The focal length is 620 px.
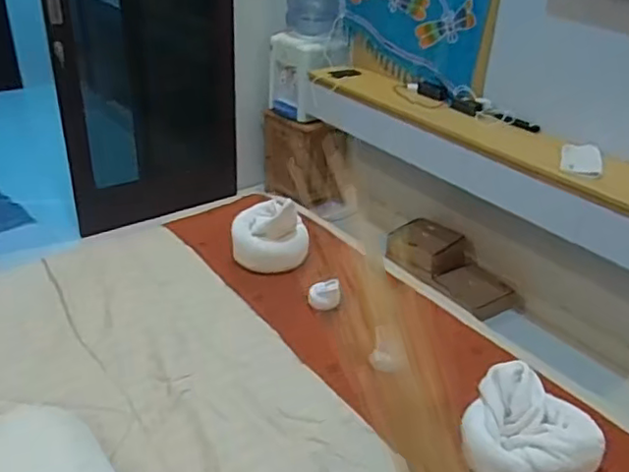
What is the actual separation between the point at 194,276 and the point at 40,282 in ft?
1.15

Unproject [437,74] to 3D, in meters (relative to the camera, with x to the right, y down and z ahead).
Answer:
(0.475, -0.623, 2.381)

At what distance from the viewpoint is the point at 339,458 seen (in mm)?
1054

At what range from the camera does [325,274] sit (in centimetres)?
148.8

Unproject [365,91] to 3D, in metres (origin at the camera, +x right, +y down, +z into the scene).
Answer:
(0.212, -0.602, 2.586)

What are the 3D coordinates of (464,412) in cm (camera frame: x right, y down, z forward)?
(26.4, 31.0, 108.7)

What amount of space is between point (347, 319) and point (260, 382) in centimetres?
26.5

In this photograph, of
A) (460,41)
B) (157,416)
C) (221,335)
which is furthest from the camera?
(460,41)

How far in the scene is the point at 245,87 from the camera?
9.464ft

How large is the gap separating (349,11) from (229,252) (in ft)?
4.88

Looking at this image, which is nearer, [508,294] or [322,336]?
[322,336]

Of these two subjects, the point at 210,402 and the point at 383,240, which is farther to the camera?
the point at 383,240

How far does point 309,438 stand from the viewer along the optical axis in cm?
108.4

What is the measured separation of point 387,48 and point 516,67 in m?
0.58

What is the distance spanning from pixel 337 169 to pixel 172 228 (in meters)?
1.39

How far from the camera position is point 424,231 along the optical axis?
8.360 feet

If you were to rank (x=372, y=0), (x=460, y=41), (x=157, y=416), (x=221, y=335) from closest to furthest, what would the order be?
1. (x=157, y=416)
2. (x=221, y=335)
3. (x=460, y=41)
4. (x=372, y=0)

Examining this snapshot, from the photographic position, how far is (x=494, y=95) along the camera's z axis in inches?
87.07

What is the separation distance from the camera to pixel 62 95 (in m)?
2.42

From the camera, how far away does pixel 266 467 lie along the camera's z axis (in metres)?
1.04

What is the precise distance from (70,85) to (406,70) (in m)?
1.33

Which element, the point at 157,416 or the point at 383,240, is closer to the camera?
the point at 157,416

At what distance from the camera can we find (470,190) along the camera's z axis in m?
2.36
